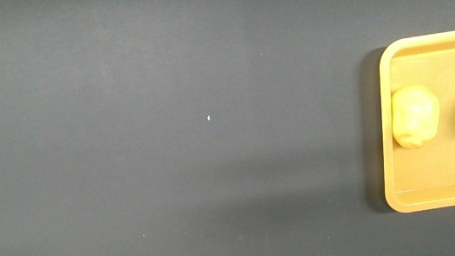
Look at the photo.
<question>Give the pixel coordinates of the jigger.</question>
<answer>Jigger not found.</answer>
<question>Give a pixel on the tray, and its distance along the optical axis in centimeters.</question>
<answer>x=411, y=197, 53.6 centimetres</answer>
